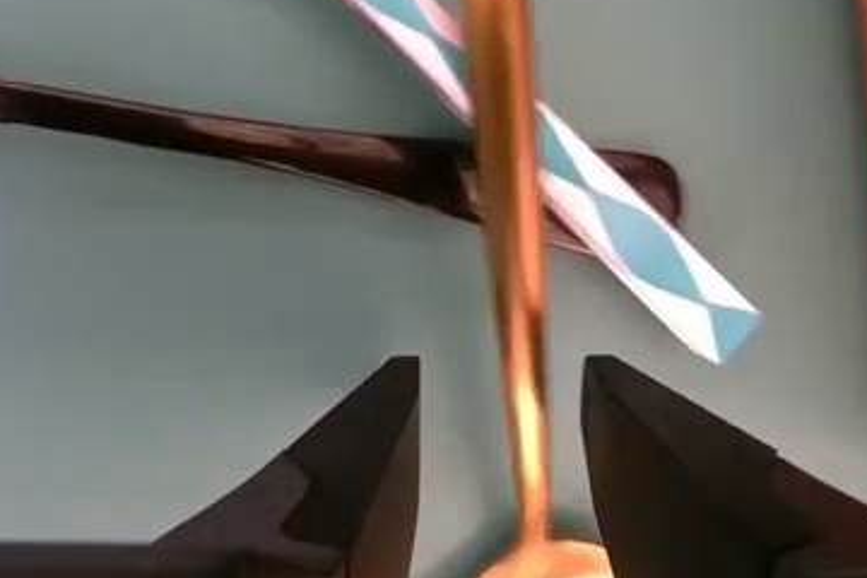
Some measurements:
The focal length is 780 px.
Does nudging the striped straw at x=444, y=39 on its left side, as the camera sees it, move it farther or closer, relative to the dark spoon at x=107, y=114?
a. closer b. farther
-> b. farther
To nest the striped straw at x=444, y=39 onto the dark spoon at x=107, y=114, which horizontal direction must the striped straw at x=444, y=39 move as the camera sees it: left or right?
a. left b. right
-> a. left
